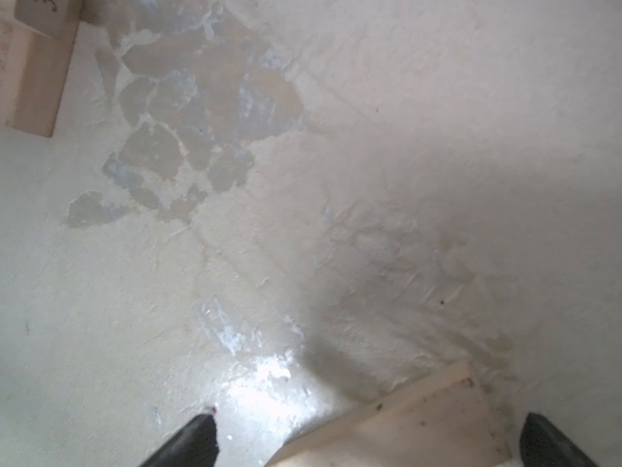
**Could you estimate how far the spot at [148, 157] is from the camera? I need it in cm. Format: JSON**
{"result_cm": 15.2}

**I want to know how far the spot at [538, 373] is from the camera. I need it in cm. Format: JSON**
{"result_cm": 9.1}

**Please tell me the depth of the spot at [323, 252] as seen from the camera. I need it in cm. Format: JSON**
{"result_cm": 12.0}

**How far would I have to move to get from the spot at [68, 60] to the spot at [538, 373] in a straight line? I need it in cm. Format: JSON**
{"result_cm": 21.6}

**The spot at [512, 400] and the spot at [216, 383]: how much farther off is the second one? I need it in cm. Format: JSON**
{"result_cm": 4.4}

